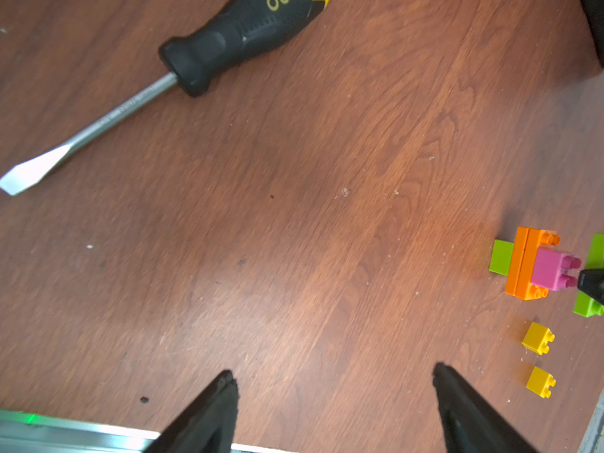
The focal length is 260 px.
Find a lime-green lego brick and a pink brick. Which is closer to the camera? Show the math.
Lime-green lego brick: pixel (501, 246), depth ≈ 26.5 cm
Pink brick: pixel (555, 262), depth ≈ 23.3 cm
Comparison: 23.3 < 26.5
Answer: pink brick
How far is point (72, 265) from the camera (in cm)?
11.8
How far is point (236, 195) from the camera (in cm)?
14.5
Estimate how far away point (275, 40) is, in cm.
12.5
